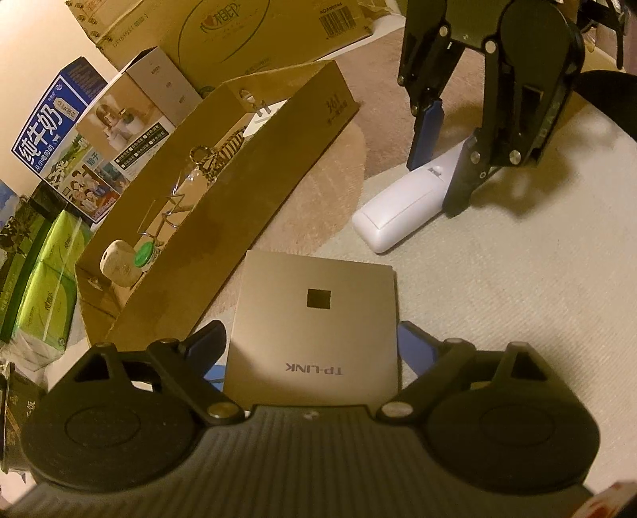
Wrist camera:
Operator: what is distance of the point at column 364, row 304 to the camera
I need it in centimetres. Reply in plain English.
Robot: The camera is separated from the point at column 364, row 304 by 15.1 cm.
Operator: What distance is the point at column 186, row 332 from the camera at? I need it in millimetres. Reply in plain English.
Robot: Relative to the camera, the point at column 186, row 332 sits at a depth of 218 mm.
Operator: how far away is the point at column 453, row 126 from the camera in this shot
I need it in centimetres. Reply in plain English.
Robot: The range from the camera to the point at column 453, row 126 is 21.6 cm.
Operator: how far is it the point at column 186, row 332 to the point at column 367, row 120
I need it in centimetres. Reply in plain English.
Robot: The Euclidean distance from the point at column 186, row 332 to the point at column 367, row 120 measures 25.5 cm.
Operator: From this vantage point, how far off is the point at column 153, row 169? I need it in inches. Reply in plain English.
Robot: The distance from the camera to the point at column 153, row 169 is 13.5 in.
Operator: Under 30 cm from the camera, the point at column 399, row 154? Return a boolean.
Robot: True
